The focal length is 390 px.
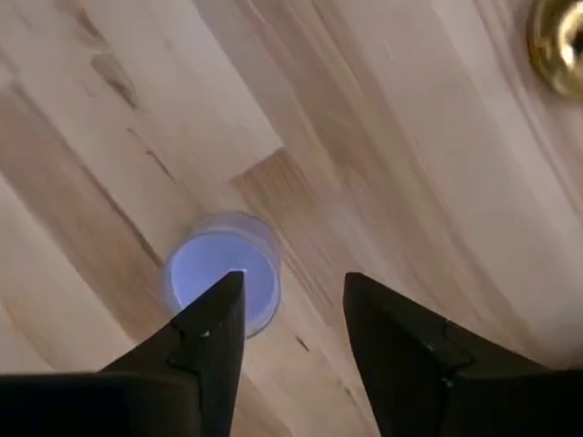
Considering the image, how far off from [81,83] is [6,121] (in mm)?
46

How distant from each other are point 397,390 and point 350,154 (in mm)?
137

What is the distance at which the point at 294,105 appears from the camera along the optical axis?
0.19m

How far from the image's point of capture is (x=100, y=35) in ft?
0.60

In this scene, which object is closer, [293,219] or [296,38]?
[296,38]

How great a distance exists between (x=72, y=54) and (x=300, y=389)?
21.6 cm

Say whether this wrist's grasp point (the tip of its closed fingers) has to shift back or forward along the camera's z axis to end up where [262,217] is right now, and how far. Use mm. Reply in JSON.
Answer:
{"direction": "forward", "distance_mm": 94}

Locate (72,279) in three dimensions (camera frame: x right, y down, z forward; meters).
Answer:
(-0.123, 0.034, 0.211)

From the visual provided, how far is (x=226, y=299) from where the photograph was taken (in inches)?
3.35

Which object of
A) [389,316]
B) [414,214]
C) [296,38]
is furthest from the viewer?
[414,214]

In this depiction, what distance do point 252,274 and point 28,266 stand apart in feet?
0.47

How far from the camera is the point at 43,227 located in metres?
0.20

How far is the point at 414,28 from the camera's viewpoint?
18.3 cm

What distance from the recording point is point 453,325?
0.247 ft

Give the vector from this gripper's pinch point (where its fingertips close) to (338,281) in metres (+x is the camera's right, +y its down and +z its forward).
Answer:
(0.022, 0.014, 0.103)

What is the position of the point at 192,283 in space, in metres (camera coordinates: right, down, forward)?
(-0.042, 0.027, 0.163)

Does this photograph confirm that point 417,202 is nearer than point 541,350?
Yes

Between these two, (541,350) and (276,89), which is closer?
(276,89)

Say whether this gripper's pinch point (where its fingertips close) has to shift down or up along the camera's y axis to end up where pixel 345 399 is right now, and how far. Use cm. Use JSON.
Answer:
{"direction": "down", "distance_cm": 8.6}

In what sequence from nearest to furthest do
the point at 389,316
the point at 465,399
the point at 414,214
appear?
the point at 465,399
the point at 389,316
the point at 414,214

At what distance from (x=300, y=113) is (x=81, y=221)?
0.13 m

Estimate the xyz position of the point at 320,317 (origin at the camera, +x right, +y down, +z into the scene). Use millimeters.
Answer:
(15, 54, 217)

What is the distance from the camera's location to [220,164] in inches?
7.76

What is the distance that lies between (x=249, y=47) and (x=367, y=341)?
0.487 feet

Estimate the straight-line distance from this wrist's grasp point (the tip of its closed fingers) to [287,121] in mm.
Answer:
107

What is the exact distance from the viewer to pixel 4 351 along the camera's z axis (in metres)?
0.22

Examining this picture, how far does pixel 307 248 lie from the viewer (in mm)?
208
